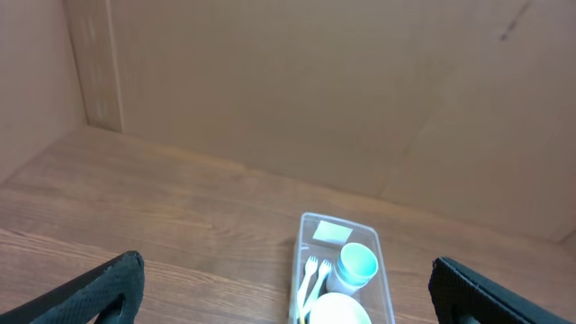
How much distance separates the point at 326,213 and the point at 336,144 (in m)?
0.197

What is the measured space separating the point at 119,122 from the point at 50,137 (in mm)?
163

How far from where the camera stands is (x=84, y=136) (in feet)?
2.661

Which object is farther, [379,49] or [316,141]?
[316,141]

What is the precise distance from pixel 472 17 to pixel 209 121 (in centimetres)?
66.8

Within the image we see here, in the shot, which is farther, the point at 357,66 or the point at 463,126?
the point at 463,126

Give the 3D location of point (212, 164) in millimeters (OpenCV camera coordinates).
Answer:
(-226, 3, 863)

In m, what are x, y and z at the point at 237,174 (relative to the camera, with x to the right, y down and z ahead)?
(-0.153, 0.032, 0.856)

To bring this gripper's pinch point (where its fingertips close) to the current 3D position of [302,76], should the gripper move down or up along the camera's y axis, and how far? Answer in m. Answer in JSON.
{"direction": "up", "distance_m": 0.244}

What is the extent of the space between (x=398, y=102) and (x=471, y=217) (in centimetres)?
51.5

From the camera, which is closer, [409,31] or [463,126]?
[409,31]

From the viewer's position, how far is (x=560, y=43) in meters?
0.623

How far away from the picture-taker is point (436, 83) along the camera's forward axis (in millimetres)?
695

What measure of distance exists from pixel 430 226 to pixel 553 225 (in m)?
0.427

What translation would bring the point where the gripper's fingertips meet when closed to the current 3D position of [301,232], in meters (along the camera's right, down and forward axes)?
(0.026, 0.118, 0.544)

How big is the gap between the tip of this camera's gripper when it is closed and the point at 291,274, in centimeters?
59.6

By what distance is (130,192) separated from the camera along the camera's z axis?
0.709 meters

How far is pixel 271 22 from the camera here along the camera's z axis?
2.105 feet

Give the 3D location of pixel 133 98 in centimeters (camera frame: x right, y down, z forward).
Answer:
(-42.1, -17.5, 78.4)

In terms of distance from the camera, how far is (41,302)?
0.061 meters

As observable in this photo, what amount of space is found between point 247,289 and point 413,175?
57.4cm

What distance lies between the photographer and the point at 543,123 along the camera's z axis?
0.736 metres

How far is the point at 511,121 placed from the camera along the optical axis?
74.0cm

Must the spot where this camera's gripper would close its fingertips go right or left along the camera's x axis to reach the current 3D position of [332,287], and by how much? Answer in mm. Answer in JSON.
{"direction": "right", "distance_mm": 91}

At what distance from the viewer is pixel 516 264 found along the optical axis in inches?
34.31
